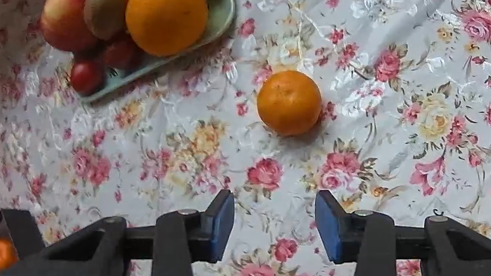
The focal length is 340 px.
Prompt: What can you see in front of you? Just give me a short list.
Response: Assorted fruit, a tray, a floral tablecloth, gripper fingers, a dark container

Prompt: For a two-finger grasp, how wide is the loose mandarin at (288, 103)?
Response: 43 mm

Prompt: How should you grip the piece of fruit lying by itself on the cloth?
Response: Gently, around its sides, without squeezing hard

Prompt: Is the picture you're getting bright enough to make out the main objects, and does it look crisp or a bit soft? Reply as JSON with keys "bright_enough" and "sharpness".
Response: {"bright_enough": true, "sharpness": "a bit soft"}

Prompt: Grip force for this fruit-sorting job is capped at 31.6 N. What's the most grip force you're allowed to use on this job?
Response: The grip force is capped at 31.6 N.

